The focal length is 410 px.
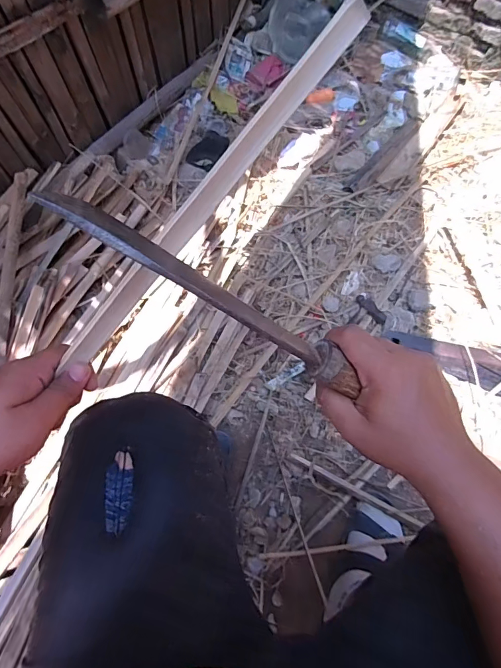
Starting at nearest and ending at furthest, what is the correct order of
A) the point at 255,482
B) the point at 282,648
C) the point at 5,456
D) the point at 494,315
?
the point at 5,456, the point at 282,648, the point at 255,482, the point at 494,315

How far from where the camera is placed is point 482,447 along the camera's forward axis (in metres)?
0.766

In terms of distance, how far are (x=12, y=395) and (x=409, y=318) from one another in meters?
0.763

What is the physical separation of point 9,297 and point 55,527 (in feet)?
1.623

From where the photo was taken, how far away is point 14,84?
0.758 meters

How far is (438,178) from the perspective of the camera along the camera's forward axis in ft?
3.272

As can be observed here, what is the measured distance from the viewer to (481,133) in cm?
103.3

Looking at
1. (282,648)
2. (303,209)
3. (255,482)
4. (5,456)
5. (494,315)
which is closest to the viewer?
(5,456)

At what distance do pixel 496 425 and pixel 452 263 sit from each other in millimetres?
357

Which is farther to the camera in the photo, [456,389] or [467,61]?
[467,61]

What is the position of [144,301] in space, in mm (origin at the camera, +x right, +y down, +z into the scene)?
(-224, -71, 857)

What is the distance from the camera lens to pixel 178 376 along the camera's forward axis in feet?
2.681

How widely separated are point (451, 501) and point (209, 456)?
0.244 meters

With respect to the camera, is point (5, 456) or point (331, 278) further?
point (331, 278)

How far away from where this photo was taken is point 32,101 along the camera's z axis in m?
0.804

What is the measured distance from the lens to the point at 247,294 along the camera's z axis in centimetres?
86.9

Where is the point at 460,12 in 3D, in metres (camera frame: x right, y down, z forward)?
(0.578, -0.885, 1.061)

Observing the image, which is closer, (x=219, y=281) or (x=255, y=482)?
(x=255, y=482)

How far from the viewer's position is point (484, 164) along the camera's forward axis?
1004 mm

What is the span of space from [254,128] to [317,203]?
710mm

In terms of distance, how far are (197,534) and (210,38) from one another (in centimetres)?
126.2

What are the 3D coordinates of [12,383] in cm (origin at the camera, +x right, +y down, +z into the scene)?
(-17.8, 3.6, 30.8)

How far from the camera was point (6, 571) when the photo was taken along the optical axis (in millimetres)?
693
